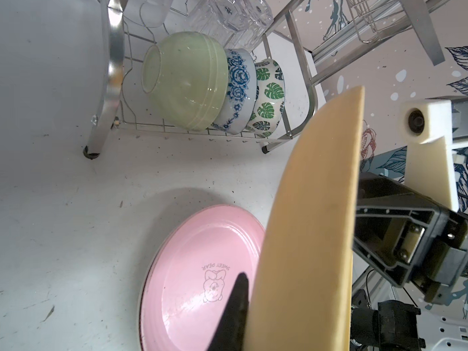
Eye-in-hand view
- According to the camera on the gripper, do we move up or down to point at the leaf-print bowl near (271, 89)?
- up
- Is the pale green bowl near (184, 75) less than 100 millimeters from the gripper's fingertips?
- no
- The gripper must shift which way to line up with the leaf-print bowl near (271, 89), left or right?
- right
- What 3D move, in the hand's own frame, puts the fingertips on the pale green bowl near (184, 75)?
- left by 82 millimeters / up by 49 millimeters / forward by 188 millimeters
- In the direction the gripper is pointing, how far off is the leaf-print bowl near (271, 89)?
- 268 millimeters
